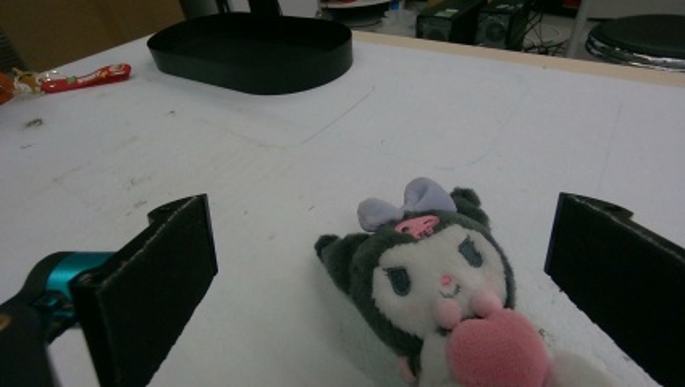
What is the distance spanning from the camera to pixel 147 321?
2.58 inches

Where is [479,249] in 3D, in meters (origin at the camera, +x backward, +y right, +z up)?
(-0.131, 0.051, -0.021)

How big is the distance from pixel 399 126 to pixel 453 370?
22.2 cm

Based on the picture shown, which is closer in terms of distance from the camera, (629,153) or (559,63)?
(629,153)

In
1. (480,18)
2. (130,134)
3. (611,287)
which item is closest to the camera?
(611,287)

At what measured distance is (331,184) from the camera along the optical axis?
24.7cm

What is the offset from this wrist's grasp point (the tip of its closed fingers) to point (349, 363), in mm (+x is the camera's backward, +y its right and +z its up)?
(-42, -5, -69)

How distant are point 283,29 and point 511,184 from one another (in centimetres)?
38.8

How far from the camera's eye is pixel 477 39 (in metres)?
1.560

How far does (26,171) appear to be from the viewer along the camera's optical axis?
30.3 centimetres

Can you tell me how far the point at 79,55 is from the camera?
1562 mm

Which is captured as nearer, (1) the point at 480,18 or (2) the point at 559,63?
(2) the point at 559,63

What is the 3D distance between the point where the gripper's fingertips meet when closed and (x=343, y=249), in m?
0.060

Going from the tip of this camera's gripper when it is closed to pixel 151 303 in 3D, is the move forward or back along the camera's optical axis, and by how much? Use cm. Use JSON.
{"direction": "back", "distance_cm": 4.6}

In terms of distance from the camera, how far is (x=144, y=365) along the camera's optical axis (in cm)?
6.4

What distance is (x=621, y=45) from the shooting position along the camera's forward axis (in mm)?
825

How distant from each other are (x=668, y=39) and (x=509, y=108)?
84.1 cm

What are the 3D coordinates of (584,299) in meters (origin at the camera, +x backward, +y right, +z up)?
(-0.081, 0.056, -0.025)

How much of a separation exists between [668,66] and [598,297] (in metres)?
0.994

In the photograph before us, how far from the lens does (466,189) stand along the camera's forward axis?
7.56 inches

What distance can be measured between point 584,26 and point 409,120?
5.429 ft

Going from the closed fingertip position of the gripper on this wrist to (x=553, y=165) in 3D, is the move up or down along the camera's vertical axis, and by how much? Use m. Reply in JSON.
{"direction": "up", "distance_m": 0.025}

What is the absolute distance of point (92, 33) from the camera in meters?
1.567

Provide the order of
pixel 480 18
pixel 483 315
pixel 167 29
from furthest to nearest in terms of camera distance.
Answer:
pixel 480 18 → pixel 167 29 → pixel 483 315

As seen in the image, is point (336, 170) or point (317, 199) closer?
point (317, 199)

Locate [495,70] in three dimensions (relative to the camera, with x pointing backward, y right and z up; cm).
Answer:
(-35.7, 15.6, 12.6)

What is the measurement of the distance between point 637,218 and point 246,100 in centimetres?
33.2
